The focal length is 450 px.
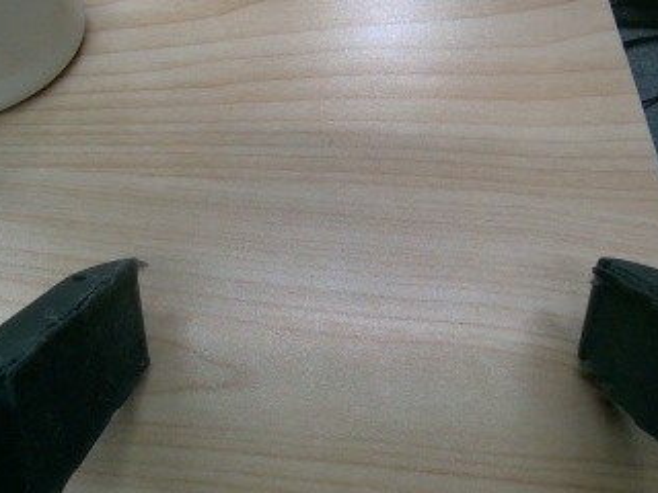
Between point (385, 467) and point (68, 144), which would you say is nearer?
point (385, 467)

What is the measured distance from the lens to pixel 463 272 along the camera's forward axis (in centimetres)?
10.4

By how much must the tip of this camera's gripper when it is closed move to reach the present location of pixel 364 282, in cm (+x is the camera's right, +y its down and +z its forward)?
(0.1, 0.2, -0.9)

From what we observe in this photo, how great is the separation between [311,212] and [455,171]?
0.129ft

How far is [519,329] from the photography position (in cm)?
9.8

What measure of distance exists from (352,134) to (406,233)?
0.033 metres

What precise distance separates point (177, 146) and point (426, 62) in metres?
0.077

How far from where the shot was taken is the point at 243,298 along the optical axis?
4.00 inches

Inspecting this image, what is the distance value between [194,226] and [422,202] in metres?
0.057

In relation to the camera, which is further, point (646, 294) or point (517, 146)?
point (517, 146)

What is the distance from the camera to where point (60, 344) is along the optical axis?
0.060 meters

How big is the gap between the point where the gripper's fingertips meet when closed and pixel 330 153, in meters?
0.033

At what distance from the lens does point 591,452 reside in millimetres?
87

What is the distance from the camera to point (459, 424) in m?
0.090

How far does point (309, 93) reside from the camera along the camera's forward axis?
0.130 meters

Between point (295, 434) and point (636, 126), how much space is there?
12.1cm

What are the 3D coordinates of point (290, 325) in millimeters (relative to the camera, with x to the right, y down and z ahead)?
(-8, 17, 99)

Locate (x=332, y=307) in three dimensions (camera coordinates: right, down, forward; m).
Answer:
(0.001, 0.014, 0.101)

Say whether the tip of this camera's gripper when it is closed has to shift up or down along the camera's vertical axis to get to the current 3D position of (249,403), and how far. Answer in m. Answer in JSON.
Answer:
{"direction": "down", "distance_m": 0.026}

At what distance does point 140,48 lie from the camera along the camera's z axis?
0.139 metres

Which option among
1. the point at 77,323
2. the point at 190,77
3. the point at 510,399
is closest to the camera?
the point at 77,323

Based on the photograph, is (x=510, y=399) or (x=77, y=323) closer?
(x=77, y=323)

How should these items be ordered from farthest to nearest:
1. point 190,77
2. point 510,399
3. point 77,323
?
point 190,77 > point 510,399 > point 77,323

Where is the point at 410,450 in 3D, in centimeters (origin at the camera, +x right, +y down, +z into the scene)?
(1.6, 4.0, 8.7)

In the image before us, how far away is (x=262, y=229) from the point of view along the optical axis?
0.110m

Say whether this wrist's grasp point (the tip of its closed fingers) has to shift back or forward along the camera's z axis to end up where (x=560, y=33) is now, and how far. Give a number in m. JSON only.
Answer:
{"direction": "forward", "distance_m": 0.028}

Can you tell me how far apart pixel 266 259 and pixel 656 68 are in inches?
51.48
